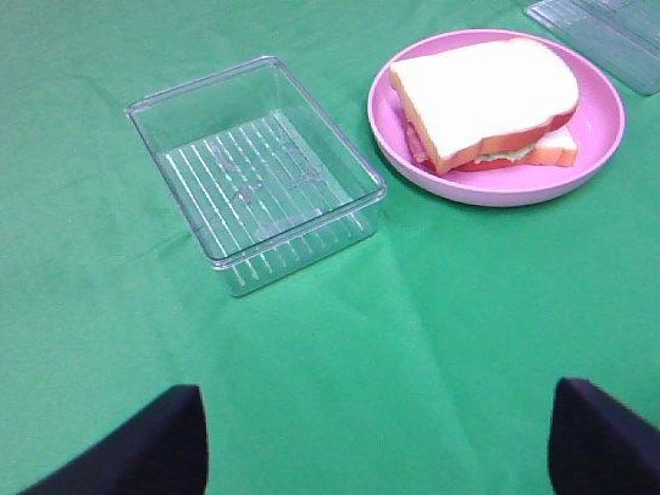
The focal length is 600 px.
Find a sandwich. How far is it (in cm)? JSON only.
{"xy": [491, 104], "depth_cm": 47.5}
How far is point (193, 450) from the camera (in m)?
0.111
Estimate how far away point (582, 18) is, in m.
0.579
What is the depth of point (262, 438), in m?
0.364
